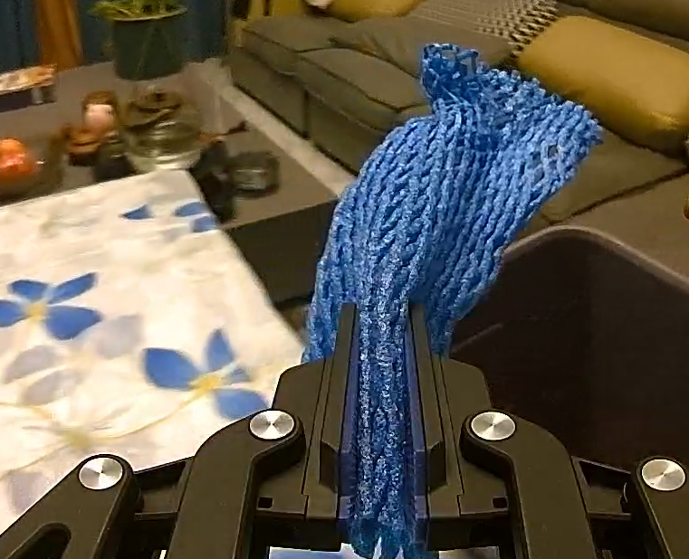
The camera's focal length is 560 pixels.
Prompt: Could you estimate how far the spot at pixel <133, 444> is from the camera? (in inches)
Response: 11.8

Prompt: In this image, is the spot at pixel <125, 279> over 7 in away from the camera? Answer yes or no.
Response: Yes

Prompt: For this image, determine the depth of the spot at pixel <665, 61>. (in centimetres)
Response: 126.2

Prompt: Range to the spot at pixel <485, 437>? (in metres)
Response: 0.077

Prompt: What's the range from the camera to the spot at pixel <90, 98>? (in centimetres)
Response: 121.5

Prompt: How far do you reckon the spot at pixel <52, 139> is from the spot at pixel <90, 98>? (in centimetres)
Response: 17.4

